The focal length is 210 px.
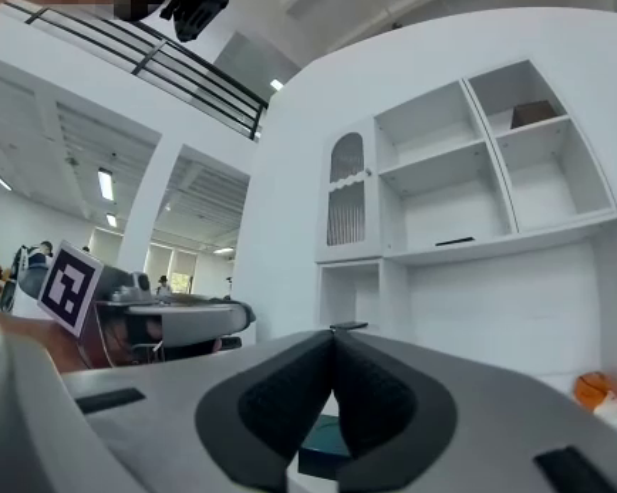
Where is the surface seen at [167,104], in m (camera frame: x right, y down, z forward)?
(-1.335, -1.237, 1.549)

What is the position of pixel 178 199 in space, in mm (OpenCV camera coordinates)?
(-1990, -665, 3009)

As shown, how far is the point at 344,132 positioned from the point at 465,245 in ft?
2.353

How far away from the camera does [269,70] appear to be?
2.636 metres

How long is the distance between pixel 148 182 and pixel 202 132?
2.307ft

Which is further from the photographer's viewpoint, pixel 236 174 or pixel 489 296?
pixel 236 174

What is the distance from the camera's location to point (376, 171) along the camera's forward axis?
719 mm

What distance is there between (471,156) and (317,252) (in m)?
0.651

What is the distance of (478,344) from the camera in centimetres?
55.8

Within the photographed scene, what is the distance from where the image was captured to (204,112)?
179.4cm

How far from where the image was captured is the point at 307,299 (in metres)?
1.164

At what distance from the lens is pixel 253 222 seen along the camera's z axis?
72.46 inches

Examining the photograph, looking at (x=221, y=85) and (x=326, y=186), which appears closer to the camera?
(x=326, y=186)

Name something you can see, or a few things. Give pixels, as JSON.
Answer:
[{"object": "teal box", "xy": [319, 436]}]

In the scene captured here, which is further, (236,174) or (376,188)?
(236,174)

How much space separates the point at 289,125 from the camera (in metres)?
1.876

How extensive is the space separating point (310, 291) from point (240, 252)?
96.8 cm

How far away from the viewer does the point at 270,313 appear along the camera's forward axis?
1373mm
